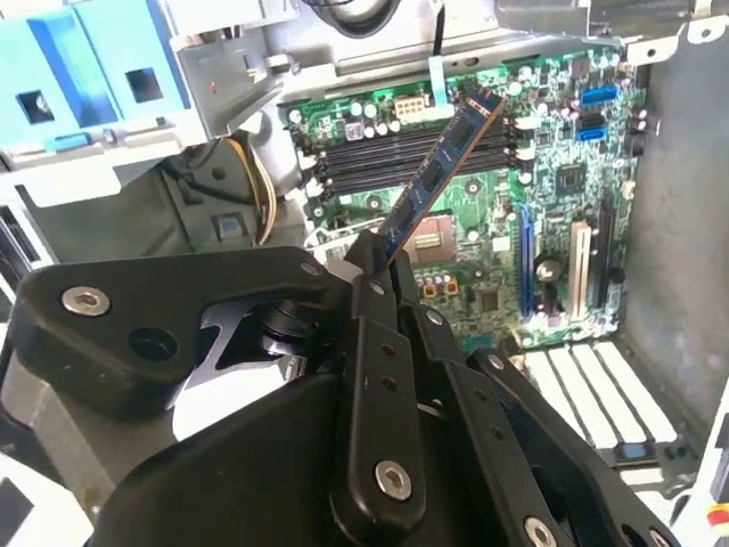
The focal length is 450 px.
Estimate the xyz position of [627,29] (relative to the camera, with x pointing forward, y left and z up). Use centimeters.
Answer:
(17.1, -10.1, 9.4)

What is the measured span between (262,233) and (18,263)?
16.5 centimetres

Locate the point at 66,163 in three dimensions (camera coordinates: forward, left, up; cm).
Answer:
(18.0, 12.0, 4.4)

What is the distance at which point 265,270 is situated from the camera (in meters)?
0.102

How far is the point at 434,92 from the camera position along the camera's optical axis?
0.287 metres

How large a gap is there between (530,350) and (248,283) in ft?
1.213

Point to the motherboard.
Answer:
(558, 171)

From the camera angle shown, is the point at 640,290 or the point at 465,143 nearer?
the point at 465,143

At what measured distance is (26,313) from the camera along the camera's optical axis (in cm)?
6.3

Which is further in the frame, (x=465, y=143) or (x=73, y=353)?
(x=465, y=143)

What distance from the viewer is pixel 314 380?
8.4cm

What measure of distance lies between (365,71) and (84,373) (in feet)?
0.950

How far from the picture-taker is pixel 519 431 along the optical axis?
0.326 ft

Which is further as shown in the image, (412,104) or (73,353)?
(412,104)

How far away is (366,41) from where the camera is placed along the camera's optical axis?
30.2 centimetres

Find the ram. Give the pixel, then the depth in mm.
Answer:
(439,171), 142 mm

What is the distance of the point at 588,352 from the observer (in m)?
0.398

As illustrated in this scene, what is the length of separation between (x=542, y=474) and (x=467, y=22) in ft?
0.961

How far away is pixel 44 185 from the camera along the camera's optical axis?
0.622ft
